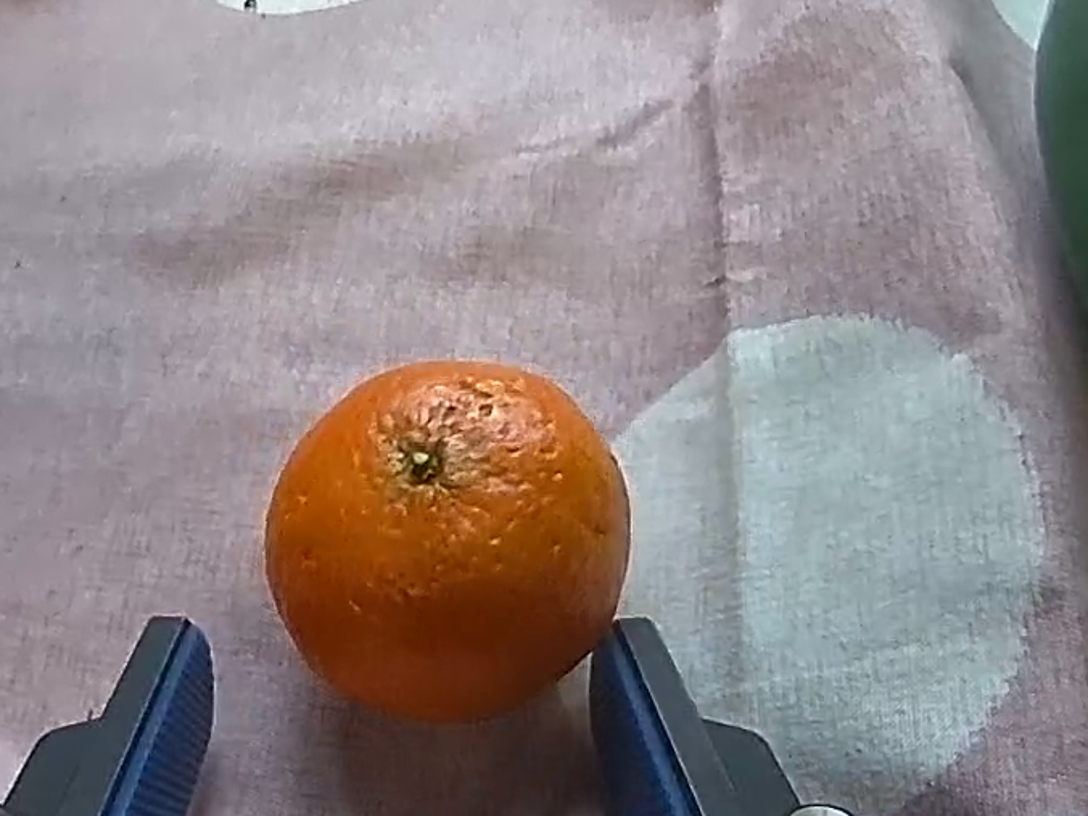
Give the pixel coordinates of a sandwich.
There isn't a sandwich in this view.

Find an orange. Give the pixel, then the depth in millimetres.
(448,538), 99 mm

